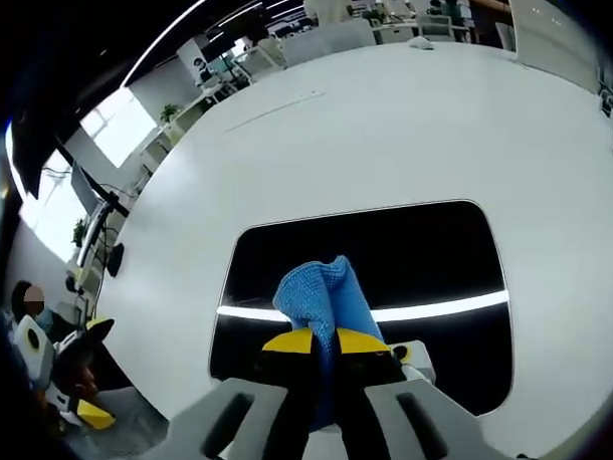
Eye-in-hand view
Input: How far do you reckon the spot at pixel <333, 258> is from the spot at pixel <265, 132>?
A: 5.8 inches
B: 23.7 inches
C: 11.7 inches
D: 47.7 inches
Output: C
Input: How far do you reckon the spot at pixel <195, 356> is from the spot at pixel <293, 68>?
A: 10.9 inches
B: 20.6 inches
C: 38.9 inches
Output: C
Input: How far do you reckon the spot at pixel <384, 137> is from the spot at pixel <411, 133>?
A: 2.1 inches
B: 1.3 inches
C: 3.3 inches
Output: B
